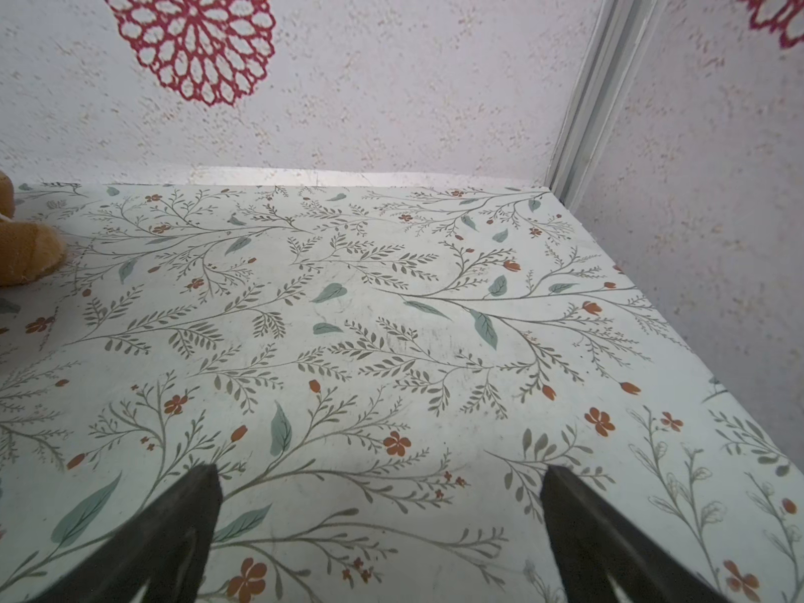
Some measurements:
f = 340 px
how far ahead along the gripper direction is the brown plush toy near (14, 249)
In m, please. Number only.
0.196
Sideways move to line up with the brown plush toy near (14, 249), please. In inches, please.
left by 11.8
